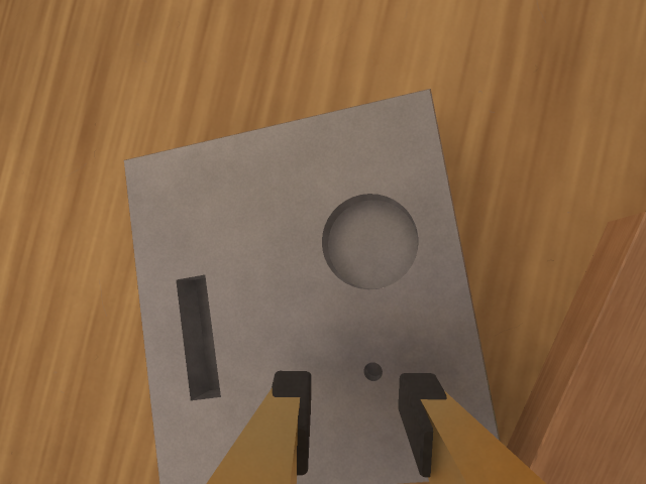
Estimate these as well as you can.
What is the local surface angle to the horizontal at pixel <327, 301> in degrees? 0
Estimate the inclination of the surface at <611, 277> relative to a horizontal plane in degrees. 89
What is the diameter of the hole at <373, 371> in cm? 0.6
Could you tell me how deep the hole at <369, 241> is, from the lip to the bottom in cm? 1.2
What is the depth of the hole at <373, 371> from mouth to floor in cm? 0.8
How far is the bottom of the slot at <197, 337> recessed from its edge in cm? 1.5
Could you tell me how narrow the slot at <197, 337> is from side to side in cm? 1.2
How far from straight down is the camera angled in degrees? 12
